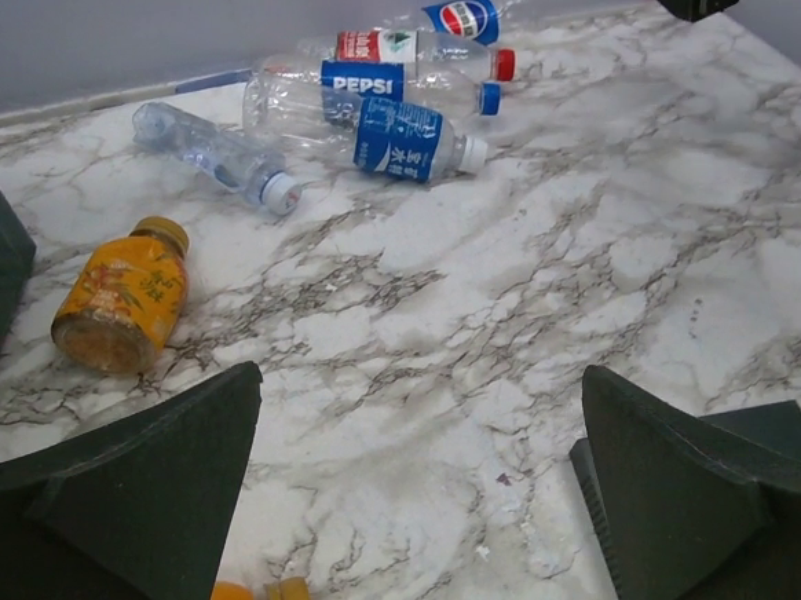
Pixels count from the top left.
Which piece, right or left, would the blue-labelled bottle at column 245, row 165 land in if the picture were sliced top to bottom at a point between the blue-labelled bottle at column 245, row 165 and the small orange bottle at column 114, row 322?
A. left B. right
B. right
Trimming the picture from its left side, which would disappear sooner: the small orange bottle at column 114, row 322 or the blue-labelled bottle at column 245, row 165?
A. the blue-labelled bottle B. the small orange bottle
B. the small orange bottle
